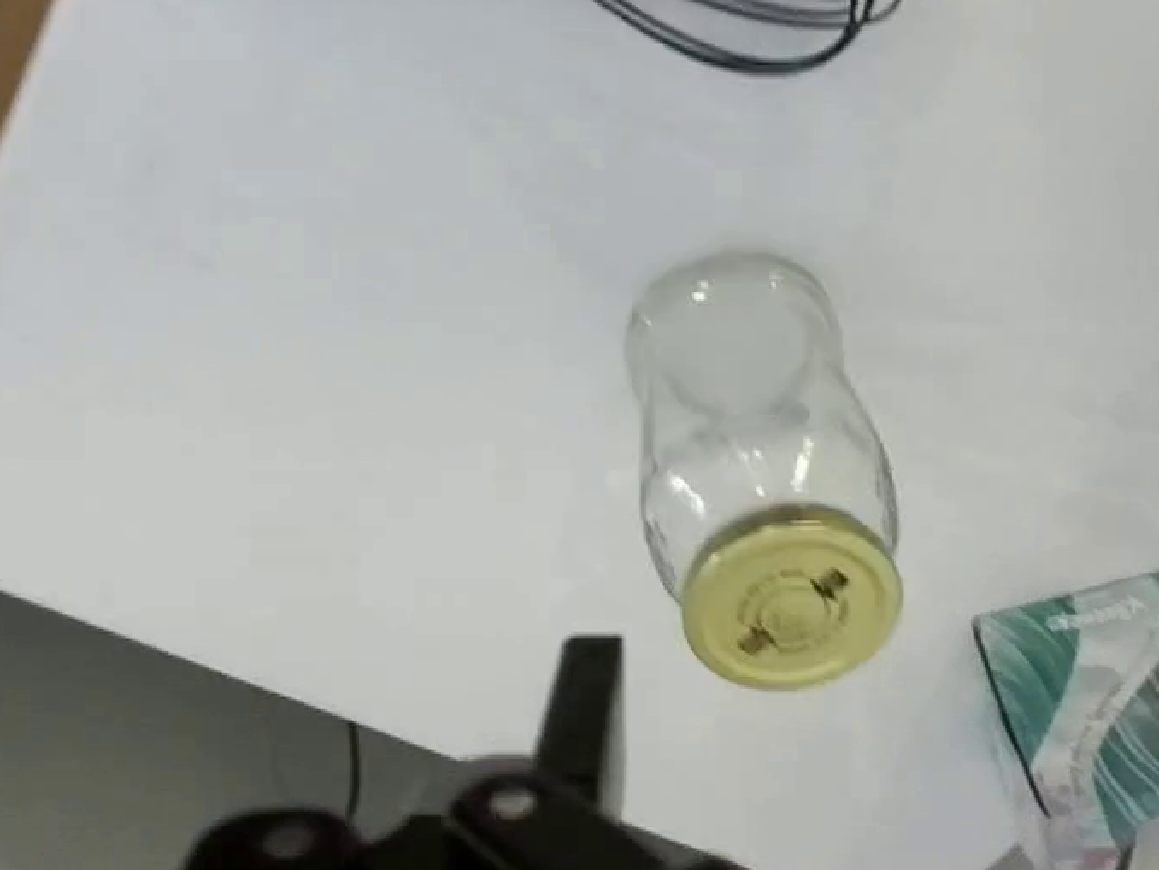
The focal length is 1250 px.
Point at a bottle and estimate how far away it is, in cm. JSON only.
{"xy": [768, 476], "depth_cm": 37.6}
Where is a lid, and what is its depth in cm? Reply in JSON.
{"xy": [790, 592], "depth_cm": 36.5}
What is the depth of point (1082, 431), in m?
0.566
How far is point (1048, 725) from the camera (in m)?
0.564
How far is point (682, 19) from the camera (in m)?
0.440
